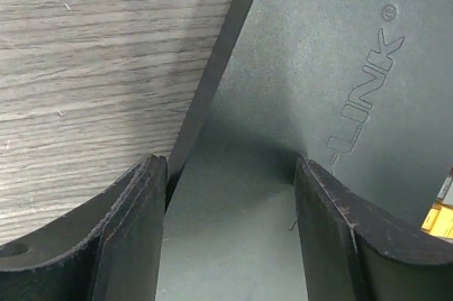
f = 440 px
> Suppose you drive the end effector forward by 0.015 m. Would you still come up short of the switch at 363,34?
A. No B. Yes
B
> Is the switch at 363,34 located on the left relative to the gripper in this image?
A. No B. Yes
A
